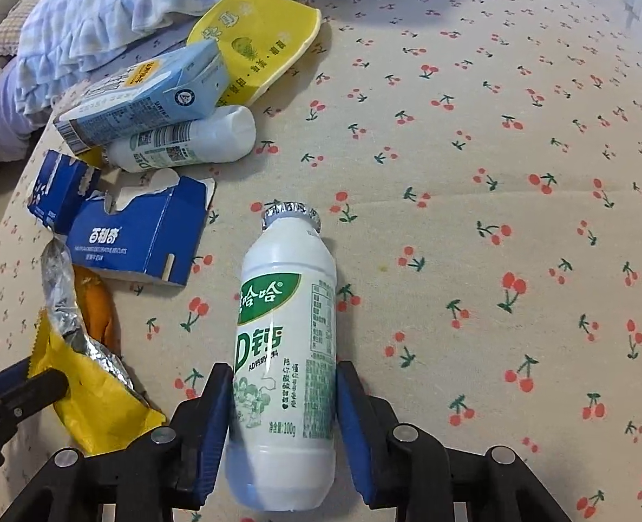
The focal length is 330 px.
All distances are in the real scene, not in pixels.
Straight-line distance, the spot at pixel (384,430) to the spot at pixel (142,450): 6.2 cm.
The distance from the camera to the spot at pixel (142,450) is 6.1 cm.
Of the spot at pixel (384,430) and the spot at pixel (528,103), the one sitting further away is the spot at pixel (528,103).
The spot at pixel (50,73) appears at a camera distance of 33.4 cm.
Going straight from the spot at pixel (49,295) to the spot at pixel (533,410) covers 24.8 cm.
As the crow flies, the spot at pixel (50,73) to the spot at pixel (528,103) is 60.8 cm.
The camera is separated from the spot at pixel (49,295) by 14.2 cm.
